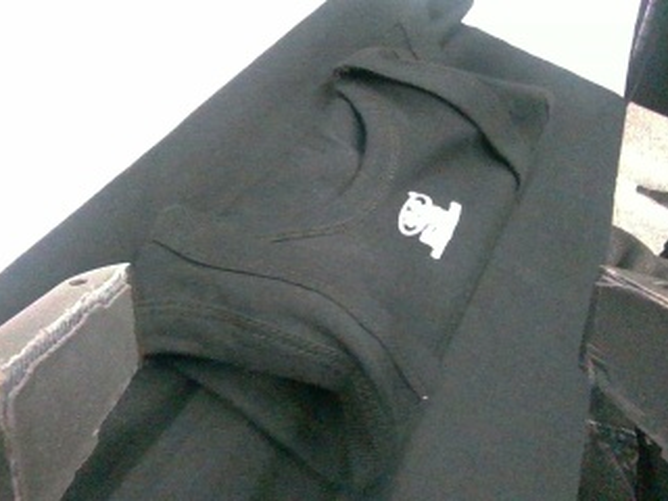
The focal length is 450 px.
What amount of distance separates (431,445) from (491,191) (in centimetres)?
12.5

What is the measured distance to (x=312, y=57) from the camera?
0.858ft

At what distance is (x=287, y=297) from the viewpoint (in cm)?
13.7

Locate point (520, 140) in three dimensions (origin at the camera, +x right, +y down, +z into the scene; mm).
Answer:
(96, -56, 235)

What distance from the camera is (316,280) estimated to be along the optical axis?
14.7cm

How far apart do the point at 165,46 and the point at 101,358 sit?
223 mm

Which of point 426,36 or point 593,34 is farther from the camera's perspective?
point 593,34

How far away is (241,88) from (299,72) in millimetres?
36

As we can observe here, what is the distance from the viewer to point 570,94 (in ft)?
0.986

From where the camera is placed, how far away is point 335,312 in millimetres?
137

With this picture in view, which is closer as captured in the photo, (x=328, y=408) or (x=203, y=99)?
(x=328, y=408)

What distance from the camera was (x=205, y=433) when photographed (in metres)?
0.147

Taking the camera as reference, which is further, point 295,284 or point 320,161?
point 320,161

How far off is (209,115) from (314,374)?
148mm

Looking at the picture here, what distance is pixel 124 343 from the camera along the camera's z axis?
85mm

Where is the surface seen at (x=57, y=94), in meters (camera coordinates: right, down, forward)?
(-0.134, -0.075, 0.214)

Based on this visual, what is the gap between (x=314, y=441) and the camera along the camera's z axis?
0.494 ft

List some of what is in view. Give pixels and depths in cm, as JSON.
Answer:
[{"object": "folded collar", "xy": [368, 197], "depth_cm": 20.3}]
